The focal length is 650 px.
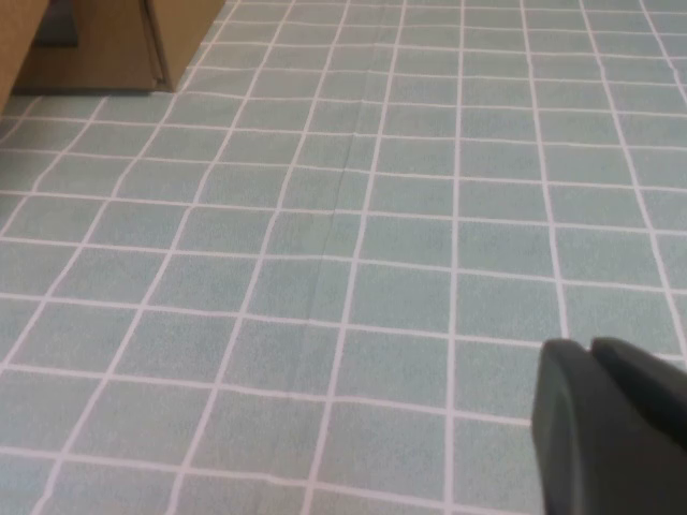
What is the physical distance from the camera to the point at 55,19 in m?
0.42

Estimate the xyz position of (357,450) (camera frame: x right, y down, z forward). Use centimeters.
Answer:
(0.9, 6.9, 24.0)

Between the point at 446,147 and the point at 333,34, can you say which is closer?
the point at 446,147

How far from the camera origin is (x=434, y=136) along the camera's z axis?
393 mm

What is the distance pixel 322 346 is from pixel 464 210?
11.6 cm

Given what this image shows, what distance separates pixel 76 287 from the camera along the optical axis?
0.31 m

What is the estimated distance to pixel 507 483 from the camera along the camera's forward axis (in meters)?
0.23

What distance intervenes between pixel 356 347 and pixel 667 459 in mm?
201

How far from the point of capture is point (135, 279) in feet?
1.02

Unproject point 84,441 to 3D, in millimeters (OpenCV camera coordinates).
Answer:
(-94, 67, 246)

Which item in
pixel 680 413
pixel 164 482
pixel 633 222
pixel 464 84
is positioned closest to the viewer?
pixel 680 413

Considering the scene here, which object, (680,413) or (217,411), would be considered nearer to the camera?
(680,413)

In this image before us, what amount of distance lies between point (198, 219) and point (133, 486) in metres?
0.15

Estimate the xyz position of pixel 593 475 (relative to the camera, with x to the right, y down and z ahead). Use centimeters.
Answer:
(2.7, 2.2, 6.9)

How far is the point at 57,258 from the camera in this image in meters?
0.32

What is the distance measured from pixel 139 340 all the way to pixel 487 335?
151 mm

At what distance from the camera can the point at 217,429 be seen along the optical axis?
248mm

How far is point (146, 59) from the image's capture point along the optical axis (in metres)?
0.43

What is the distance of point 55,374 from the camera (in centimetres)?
27.0

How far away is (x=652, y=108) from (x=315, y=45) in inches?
9.32

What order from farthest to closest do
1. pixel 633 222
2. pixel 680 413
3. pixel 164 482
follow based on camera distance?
1. pixel 633 222
2. pixel 164 482
3. pixel 680 413

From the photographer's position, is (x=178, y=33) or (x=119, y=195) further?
(x=178, y=33)

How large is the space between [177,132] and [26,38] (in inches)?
3.76
